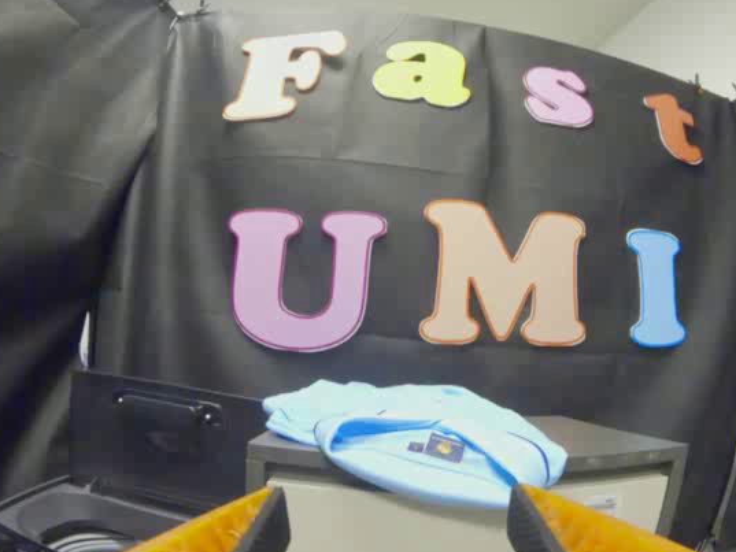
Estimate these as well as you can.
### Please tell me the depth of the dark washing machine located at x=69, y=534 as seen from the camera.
About 17.8 inches.

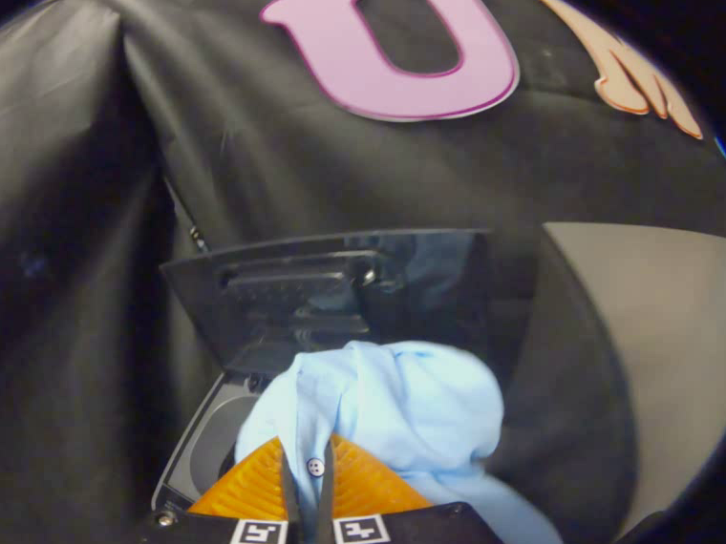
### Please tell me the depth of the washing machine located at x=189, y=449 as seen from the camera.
About 11.2 inches.

